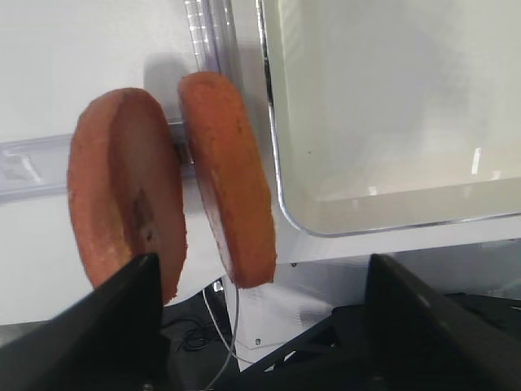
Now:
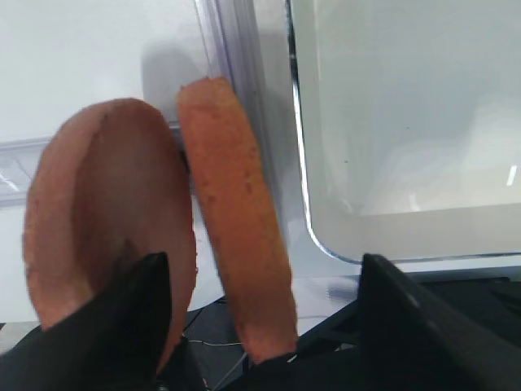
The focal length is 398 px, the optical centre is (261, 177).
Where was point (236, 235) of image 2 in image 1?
[231, 161]
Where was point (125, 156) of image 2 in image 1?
[139, 128]
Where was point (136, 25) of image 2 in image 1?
[142, 41]
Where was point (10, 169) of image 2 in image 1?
[21, 165]
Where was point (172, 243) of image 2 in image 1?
[170, 211]
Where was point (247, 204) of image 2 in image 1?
[238, 139]
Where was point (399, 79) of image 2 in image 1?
[347, 83]
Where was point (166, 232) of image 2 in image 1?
[165, 200]
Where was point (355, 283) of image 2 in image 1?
[326, 307]
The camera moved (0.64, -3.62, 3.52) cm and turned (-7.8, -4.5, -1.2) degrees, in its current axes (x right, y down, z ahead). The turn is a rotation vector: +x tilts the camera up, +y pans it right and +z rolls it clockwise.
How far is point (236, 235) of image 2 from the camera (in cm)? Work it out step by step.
In image 1: (231, 161)
Lens distortion: small
With the camera's turn undone = (231, 161) rotated by (7.8, 4.5, 1.2) degrees = (263, 106)
Disparity in y = 106 − 235 = -129 px
Pixels from centre = 106 − 177 = -71 px
Depth = (focal length × move down − pixels from centre × move ahead) / disparity = (398 × (-3.62) − (-71) × 3.52) / (-129) = (-1440.76 − (-249.92)) / (-129) = -1190.84 / (-129) = 9.2 cm
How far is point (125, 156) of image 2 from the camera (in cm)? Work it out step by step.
In image 1: (139, 128)
Lens distortion: small
With the camera's turn undone = (139, 128) rotated by (7.8, 4.5, 1.2) degrees = (171, 71)
Disparity in y = 71 − 156 = -85 px
Pixels from centre = 71 − 177 = -106 px
Depth = (focal length × move down − pixels from centre × move ahead) / disparity = (398 × (-3.62) − (-106) × 3.52) / (-85) = (-1440.76 − (-373.12)) / (-85) = -1067.64 / (-85) = 12.6 cm
